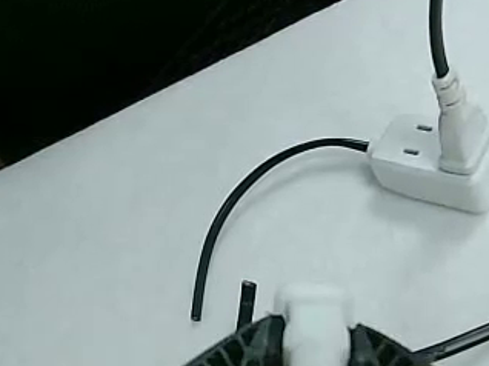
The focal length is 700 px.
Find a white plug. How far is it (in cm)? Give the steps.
Location: (312, 317)
Edge pixels: (285, 359), (348, 359)
Apparent size = 348 − 285 = 63 px
Real size ≈ 1.2 cm
Distance from the camera = focal length × real size / apparent size = 700 × 1.2 / 63 = 13.3 cm
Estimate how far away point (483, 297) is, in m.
0.243
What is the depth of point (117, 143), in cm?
38.3
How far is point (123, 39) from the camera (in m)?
0.533
